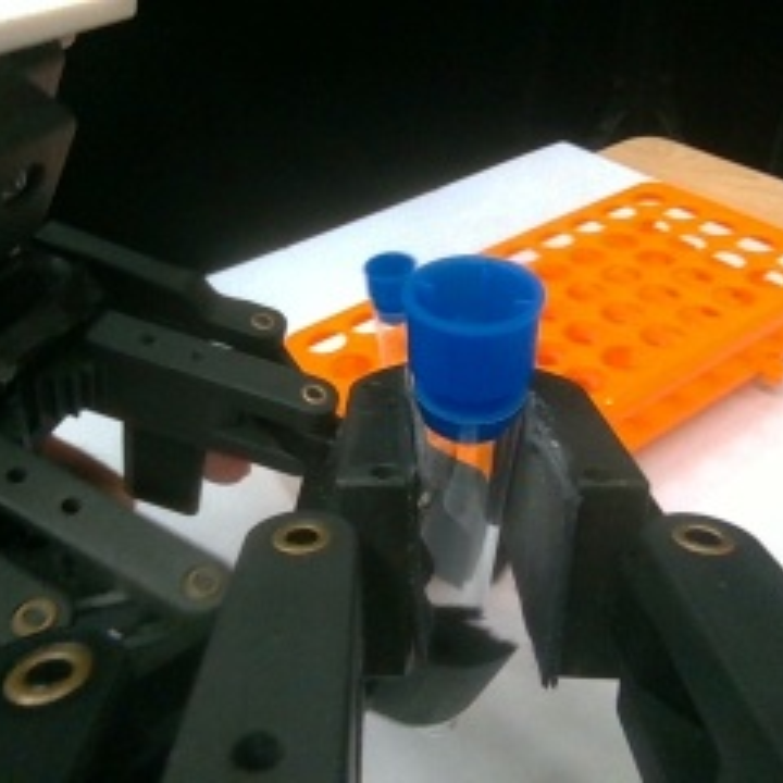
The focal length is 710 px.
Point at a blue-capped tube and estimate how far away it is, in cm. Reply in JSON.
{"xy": [471, 295], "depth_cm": 8.1}
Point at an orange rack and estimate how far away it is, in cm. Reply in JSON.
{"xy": [686, 288], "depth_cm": 31.6}
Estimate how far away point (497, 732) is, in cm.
22.8
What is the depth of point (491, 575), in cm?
9.1
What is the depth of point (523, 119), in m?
1.419
